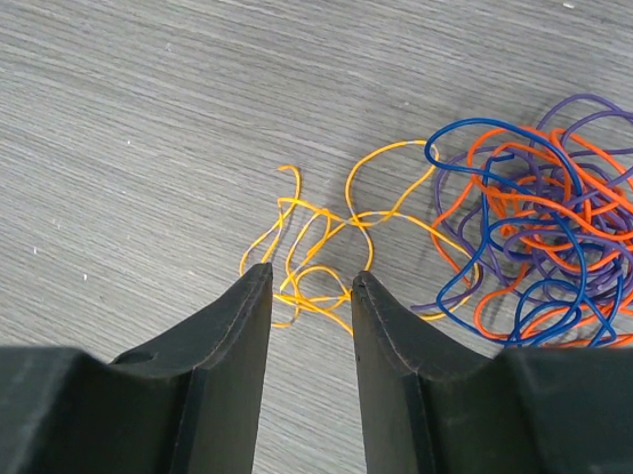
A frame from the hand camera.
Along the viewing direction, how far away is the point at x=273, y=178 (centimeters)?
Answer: 21.4 cm.
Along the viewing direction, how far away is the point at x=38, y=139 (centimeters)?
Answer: 23.9 cm.
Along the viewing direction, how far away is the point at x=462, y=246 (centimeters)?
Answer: 19.7 cm.
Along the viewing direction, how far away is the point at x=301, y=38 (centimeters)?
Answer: 20.3 cm.
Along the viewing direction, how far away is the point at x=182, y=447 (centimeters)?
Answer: 6.1 cm.
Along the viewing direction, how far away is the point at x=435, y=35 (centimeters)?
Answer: 19.0 cm.
